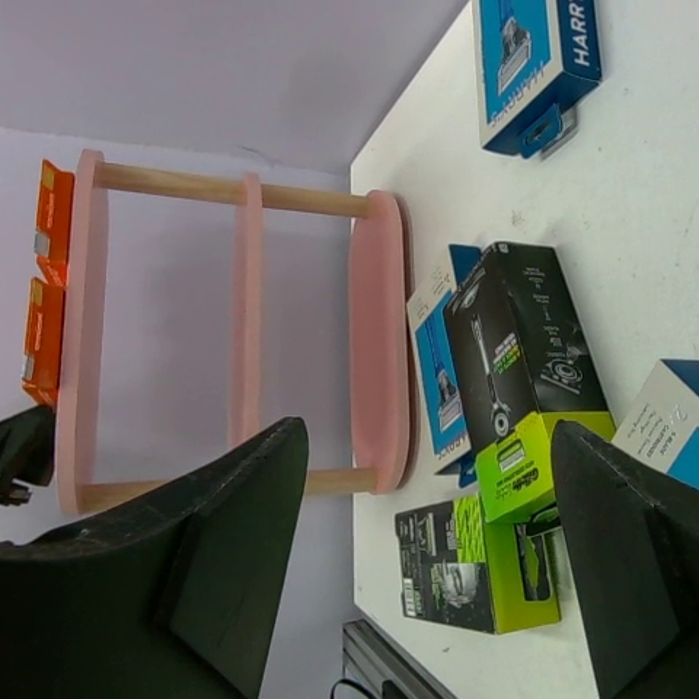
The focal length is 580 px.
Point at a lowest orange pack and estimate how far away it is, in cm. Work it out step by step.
Position in the image: (45, 305)
Endpoints: (39, 403), (47, 284)
Span in pixels = √((47 − 39)² + (403 − 284)²) = 119 px
True span ≈ 11.6 cm
Distance = focal length × true span ÷ span in pixels = 580 × 11.6 ÷ 119 = 56.5 cm
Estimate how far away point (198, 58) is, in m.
0.678
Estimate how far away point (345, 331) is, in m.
0.956
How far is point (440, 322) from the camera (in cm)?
54.1
